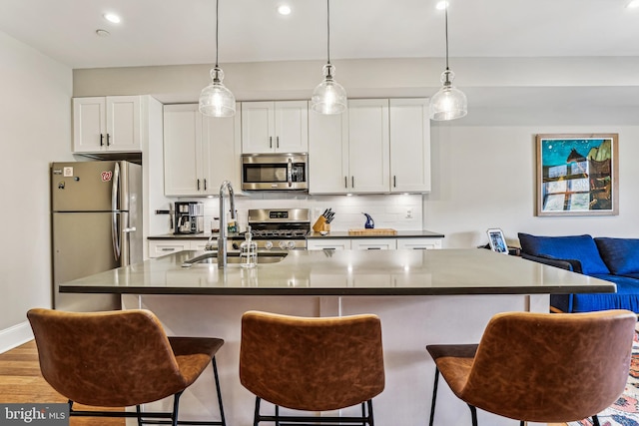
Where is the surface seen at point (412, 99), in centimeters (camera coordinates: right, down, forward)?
(102, -124, 350)

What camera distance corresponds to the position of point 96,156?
3623 millimetres

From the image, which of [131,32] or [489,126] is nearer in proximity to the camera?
[131,32]

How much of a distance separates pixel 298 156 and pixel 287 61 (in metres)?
0.96

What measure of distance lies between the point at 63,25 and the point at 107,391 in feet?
9.94

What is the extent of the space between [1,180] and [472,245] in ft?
15.7

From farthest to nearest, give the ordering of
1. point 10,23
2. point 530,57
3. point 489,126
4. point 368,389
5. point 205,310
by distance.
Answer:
point 489,126
point 530,57
point 10,23
point 205,310
point 368,389

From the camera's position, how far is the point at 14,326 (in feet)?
9.09

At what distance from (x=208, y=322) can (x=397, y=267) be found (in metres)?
0.94

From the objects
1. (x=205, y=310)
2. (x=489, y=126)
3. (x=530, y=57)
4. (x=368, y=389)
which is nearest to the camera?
(x=368, y=389)

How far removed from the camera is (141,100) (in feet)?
10.9

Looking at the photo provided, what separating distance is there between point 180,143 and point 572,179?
4.61 metres

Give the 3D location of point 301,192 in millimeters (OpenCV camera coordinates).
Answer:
(-217, -246, 3770)

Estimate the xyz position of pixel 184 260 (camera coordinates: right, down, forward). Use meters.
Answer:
(-0.77, 0.27, 1.83)

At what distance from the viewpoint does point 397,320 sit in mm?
1476

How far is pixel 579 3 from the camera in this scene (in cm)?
241

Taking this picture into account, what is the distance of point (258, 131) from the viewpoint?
11.6 ft

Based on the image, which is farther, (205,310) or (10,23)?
(10,23)

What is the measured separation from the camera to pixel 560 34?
9.25ft

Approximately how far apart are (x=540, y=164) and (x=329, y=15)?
120 inches

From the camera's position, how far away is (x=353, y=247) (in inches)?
130

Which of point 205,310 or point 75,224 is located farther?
point 75,224

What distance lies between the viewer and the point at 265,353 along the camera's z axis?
1.00m
